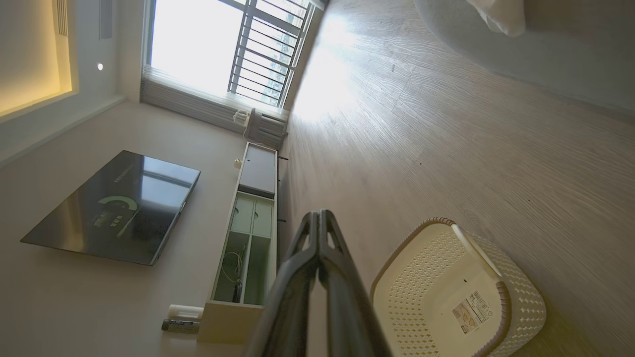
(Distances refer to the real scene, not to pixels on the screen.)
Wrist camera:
Q1. Can you measure the point at (229, 261) to the point at (465, 39)? Tell me briefly.
A1. Looks like 1.7 metres.

Q2. Can you measure the point at (365, 33) to the point at (216, 71)? Tell me briefly.
A2. Looks like 3.1 metres.

Q3. Can you measure the point at (63, 156) to the point at (176, 84)? Tell me briefly.
A3. Looks like 1.8 metres.

Q4. Is the camera more than 4.2 metres away from the point at (208, 217)? Yes or no?
A4. no

Q5. Find the depth of the point at (229, 261). Tell me briefly.
A5. Roughly 1.7 metres from the viewpoint.

Q6. How far is the point at (365, 33) from me, looking through this camera? Tell me briefly.
A6. About 1.5 metres from the camera.

Q7. Of the two, the point at (63, 156) and the point at (216, 71), which one is farther back? Tell me briefly.
A7. Probably the point at (216, 71).

